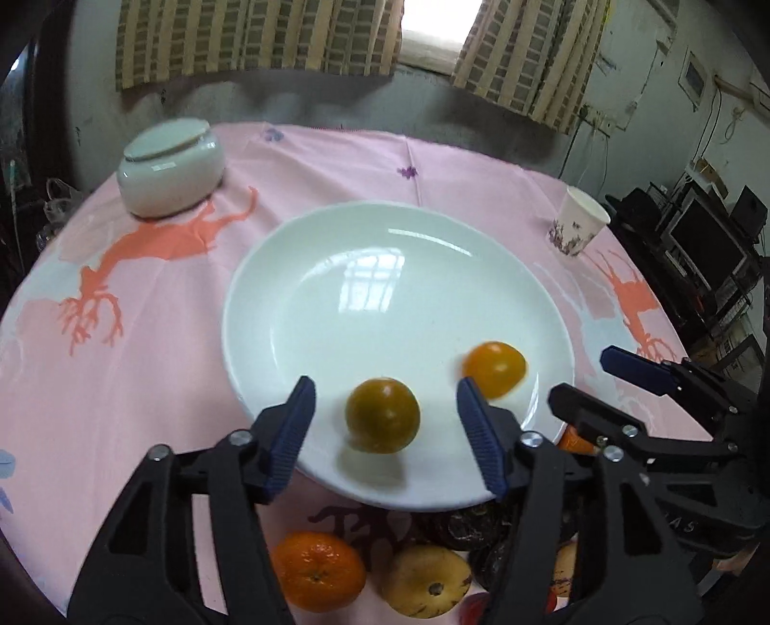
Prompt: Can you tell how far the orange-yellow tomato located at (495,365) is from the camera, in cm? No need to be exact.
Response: Looks like 18 cm.

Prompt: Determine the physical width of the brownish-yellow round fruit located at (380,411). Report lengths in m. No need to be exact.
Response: 0.04 m, roughly.

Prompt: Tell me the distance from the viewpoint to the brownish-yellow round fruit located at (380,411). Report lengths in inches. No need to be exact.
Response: The brownish-yellow round fruit located at (380,411) sits about 5 in away.

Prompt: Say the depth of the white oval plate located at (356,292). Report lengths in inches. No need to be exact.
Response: About 9 in from the camera.

